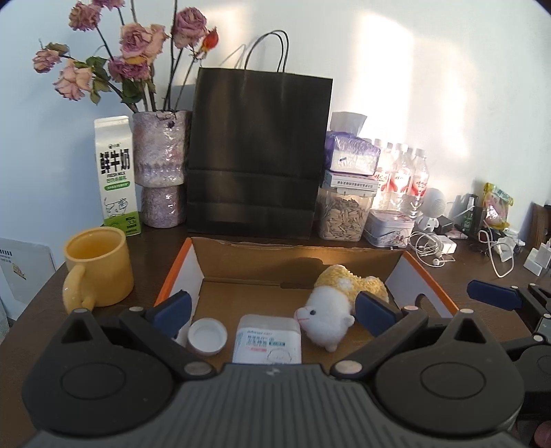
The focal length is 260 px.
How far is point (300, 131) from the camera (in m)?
0.448
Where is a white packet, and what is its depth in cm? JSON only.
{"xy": [267, 339], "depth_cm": 22.8}
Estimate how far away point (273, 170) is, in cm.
47.8
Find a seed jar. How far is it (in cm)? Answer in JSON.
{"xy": [344, 214], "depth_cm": 51.7}
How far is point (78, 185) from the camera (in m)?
0.552
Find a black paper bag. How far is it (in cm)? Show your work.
Location: (258, 155)
Edge pixels: (188, 147), (324, 160)
Size in the image = sqrt((324 - 188)**2 + (160 - 147)**2) = 137 px
True size ~ 25.7 cm
Distance from the camera = focal length * true size / size in the image = 260 * 25.7 / 137 = 48.8 cm
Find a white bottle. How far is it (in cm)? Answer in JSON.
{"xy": [207, 336], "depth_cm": 25.0}
